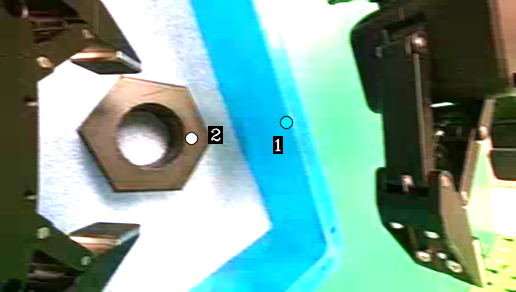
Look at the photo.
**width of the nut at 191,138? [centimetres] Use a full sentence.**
The estimated width of the nut at 191,138 is 8.5 cm.

